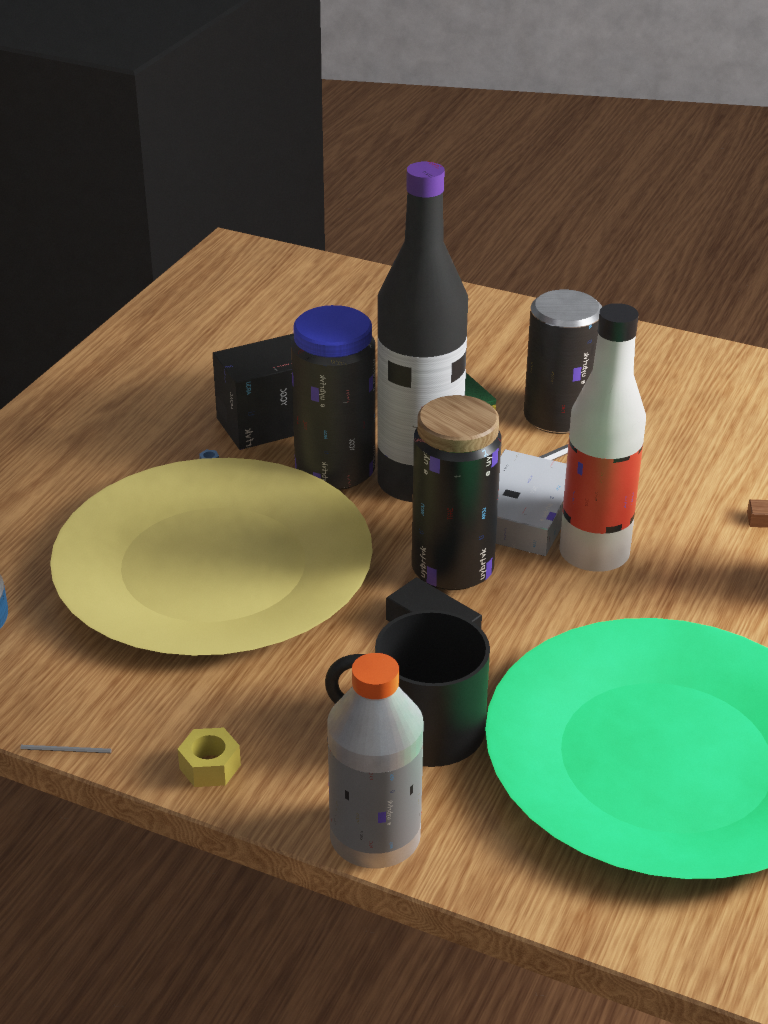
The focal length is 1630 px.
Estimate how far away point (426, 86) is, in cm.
434.8
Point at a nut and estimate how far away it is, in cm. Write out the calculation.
Location: (209, 767)
Edge pixels: (179, 759), (239, 755)
Size in the image = sqrt((239 - 179)^2 + (759 - 755)^2) = 60 px
True size ≈ 4.3 cm
Distance from the camera = focal length * true size / size in the image = 1630 * 4.3 / 60 = 116.8 cm
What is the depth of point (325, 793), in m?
1.163
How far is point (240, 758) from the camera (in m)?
1.190
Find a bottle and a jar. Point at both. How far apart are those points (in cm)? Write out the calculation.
Bottle: at (375, 767), depth ≈ 104.9 cm
Jar: at (455, 492), depth ≈ 128.0 cm
Gap across the image ≈ 19.0 cm
Depth gap = 128.0 - 104.9 = 23.1 cm
Straight-line distance = sqrt(gap across the image^2 + depth gap^2) = sqrt(19.0^2 + 23.1^2) = 29.9 cm
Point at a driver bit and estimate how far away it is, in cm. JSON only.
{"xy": [65, 749], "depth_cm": 119.3}
